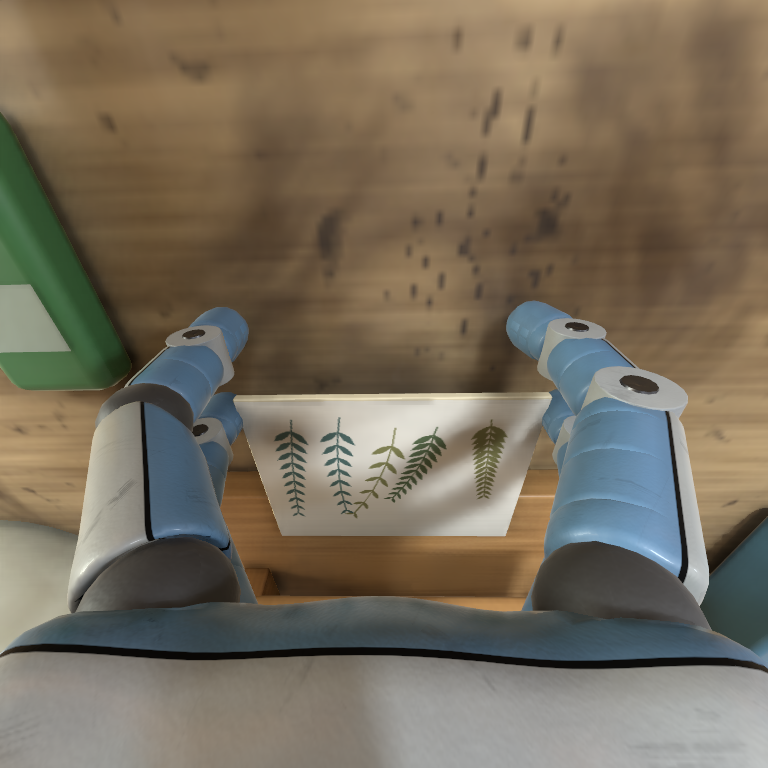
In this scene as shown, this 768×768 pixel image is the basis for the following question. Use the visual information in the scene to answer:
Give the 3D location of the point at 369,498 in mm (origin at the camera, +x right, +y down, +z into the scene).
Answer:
(-7, 59, 170)

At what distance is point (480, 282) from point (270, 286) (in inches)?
3.39

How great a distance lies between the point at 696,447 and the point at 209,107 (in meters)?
0.27

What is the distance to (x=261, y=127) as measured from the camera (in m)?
0.11

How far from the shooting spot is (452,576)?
0.22 meters

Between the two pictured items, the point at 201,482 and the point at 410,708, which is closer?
the point at 410,708

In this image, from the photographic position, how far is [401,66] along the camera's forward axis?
0.325ft

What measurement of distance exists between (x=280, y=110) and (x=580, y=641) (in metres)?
0.14

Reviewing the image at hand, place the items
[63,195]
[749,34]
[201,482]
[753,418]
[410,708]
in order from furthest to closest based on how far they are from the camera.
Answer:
[753,418] > [63,195] > [749,34] > [201,482] > [410,708]

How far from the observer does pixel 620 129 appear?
106 mm

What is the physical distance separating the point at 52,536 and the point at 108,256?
0.22m

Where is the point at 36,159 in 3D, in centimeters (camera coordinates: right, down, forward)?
(-11.9, -7.7, 11.3)

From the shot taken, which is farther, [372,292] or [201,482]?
[372,292]

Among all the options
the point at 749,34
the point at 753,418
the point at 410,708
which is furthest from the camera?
the point at 753,418

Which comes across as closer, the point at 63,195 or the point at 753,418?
the point at 63,195

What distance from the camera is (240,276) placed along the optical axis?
13.4 centimetres

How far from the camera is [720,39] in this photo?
95 mm

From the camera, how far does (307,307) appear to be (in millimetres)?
141

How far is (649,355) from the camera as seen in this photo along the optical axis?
15.1 centimetres

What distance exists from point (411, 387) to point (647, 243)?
0.357ft

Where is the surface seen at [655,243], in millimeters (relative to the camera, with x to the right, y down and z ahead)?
(103, -53, 125)

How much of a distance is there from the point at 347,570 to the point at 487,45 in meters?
0.26

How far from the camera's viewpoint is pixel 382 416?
13.8 cm
